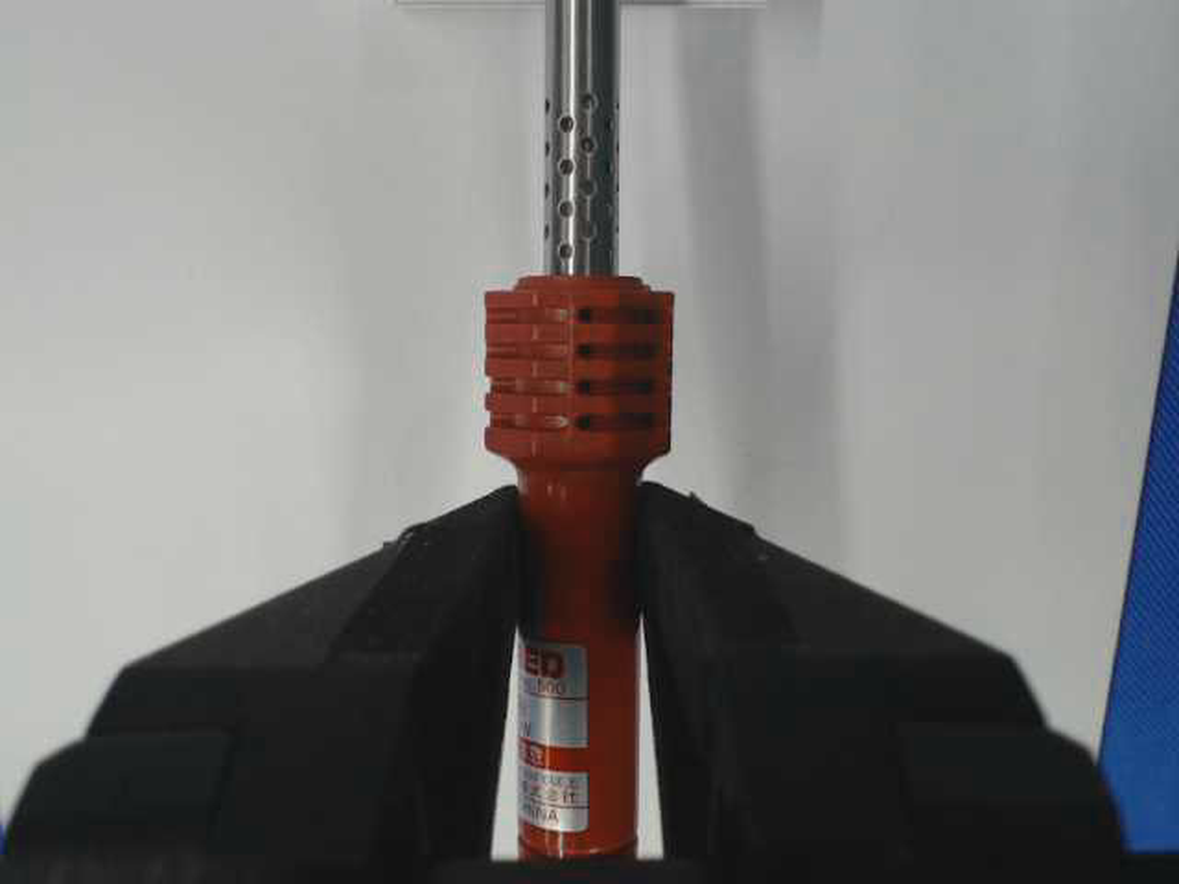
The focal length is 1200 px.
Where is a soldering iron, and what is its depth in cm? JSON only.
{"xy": [577, 553], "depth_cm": 15.1}
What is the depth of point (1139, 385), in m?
0.230
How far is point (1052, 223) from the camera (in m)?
0.216
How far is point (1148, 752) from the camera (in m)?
0.263
